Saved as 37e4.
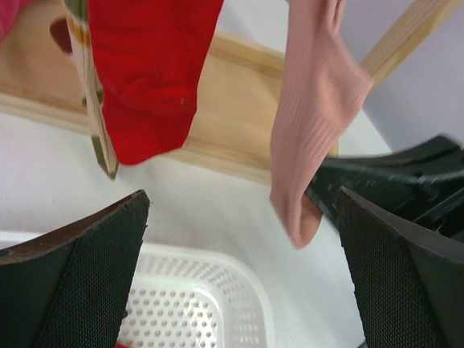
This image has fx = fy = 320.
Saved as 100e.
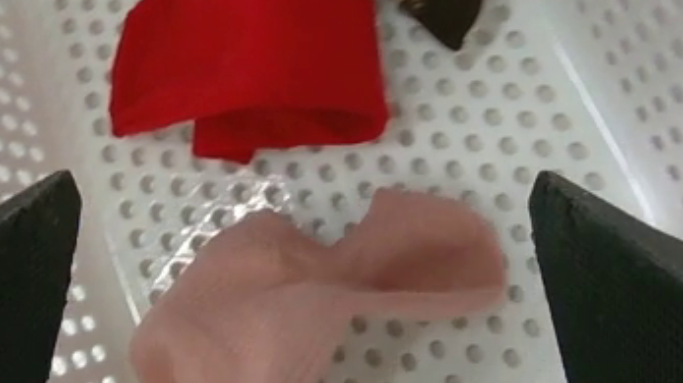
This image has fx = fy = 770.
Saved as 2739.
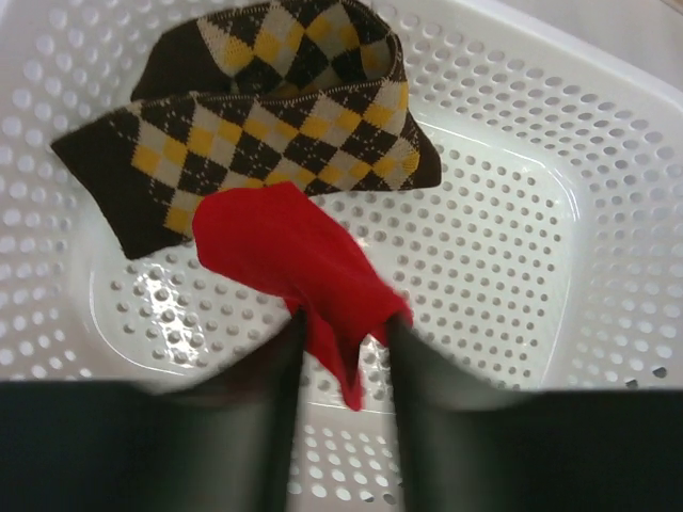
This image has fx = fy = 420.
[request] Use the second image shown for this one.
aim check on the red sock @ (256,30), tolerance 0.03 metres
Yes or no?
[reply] No.
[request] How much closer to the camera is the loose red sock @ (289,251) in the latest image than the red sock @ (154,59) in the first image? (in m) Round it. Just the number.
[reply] 0.09
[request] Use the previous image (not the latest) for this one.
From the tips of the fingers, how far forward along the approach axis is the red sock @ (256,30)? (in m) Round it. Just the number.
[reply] 0.09
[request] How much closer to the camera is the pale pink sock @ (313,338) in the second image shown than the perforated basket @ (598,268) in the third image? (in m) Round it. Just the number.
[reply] 0.05
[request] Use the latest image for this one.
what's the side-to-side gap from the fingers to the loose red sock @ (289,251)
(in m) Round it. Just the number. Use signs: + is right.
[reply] -0.02
